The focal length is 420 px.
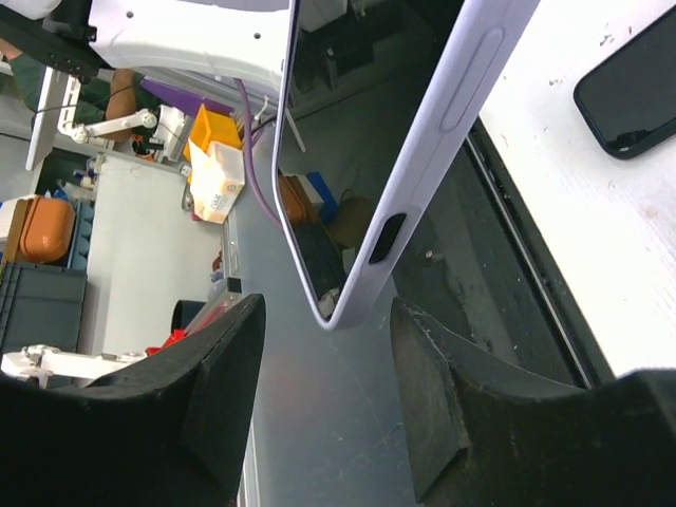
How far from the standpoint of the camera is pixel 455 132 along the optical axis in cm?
10.7

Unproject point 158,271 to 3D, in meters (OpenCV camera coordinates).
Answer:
(-1.009, 0.114, 2.366)

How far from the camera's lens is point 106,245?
2289 millimetres

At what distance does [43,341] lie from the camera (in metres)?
1.81

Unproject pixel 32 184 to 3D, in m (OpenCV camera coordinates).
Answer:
(-1.811, -0.404, 2.452)

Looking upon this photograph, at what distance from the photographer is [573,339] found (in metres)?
0.29

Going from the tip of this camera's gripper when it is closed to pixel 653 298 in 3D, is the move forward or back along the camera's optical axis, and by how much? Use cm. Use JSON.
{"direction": "forward", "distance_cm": 10.6}

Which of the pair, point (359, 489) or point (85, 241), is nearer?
point (359, 489)

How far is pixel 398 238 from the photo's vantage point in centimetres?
13.2

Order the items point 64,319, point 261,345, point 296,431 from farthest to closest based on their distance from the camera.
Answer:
point 64,319
point 296,431
point 261,345

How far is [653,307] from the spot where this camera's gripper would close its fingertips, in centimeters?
22.6

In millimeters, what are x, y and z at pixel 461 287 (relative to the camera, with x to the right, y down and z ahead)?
(113, 32, 375)

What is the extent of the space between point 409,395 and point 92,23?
0.45m

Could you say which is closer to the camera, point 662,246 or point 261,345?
point 261,345

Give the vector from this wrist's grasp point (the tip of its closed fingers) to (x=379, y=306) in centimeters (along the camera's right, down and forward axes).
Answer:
(5.2, 4.2, 31.3)

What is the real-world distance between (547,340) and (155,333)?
220.0 cm

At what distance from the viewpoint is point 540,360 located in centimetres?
30.6

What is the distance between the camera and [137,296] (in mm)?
2223

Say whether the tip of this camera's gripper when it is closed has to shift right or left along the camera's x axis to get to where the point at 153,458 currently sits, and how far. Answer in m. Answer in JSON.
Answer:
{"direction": "left", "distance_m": 0.023}

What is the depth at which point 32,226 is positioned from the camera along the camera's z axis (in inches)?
80.63

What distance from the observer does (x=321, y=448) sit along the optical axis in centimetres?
50.4

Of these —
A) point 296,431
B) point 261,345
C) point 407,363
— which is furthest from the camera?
point 296,431

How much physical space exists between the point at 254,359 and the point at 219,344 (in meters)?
0.03

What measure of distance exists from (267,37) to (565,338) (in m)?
0.36

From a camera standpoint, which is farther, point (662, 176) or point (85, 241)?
point (85, 241)

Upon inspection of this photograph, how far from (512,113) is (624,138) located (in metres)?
0.10

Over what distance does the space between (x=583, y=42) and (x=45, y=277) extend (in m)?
2.28
